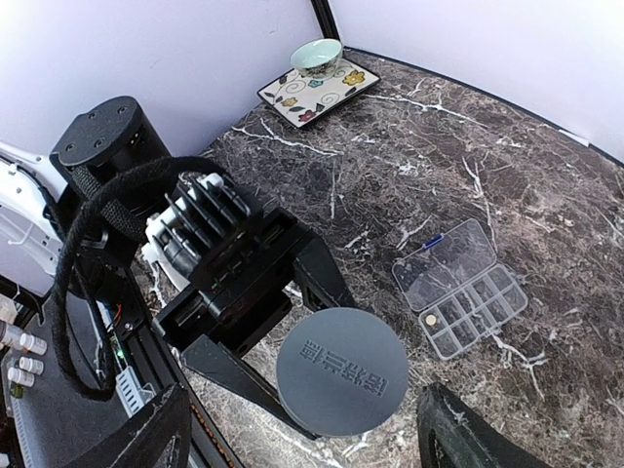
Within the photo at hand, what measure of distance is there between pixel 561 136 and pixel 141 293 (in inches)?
30.76

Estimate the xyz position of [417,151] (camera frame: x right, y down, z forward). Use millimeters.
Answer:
(186, -135, 511)

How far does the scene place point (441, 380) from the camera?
13.17 inches

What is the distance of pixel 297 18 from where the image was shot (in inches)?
27.92

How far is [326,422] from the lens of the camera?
0.11 metres

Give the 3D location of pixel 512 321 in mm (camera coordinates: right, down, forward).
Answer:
(251, 103, 337)

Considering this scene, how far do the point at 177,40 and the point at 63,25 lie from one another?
23.8 cm

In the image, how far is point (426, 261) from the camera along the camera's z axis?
0.41m

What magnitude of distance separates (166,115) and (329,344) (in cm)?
67.9

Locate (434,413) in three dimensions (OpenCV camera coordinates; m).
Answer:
(0.038, 0.052, 0.082)

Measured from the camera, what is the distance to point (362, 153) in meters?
0.55

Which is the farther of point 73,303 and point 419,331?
point 73,303

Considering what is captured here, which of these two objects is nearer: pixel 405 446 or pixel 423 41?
pixel 405 446

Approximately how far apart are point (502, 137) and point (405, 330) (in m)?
0.35

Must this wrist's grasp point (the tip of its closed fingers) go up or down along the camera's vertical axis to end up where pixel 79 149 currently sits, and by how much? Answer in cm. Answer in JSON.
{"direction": "up", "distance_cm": 9.9}

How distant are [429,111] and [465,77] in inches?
5.35

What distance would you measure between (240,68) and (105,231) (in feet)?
2.03

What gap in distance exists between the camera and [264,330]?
0.20 metres

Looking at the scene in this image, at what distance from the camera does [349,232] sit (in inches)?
18.72

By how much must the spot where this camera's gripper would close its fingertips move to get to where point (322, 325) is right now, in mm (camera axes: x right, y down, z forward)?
(7, -16, 35)

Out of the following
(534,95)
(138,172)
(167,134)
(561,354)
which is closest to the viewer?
(138,172)

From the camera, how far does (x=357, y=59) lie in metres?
0.70

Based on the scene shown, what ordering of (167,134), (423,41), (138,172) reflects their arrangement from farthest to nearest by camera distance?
(167,134) → (423,41) → (138,172)

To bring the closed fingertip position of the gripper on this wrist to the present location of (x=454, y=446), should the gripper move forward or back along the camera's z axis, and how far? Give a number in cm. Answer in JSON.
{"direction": "back", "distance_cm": 2.5}

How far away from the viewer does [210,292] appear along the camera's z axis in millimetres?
167

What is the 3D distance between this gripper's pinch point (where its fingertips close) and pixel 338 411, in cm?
2.3

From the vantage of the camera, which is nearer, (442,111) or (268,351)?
(268,351)
